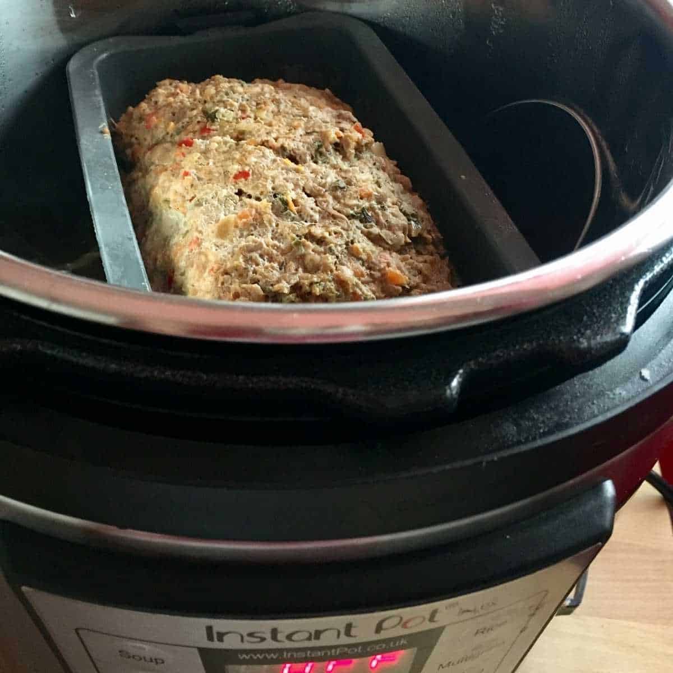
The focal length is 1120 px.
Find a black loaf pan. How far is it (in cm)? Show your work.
Pixel: (293, 63)
Edges: (70, 79), (538, 261)
Size in the image = √((538 − 70)² + (261 − 79)²) = 502 px
Actual size ≈ 15.0 cm
Distance from the camera = focal length × actual size / size in the image = 1120 × 15.0 / 502 = 33.5 cm
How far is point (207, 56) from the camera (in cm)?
35.0
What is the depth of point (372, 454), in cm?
22.4
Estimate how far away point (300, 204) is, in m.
0.299
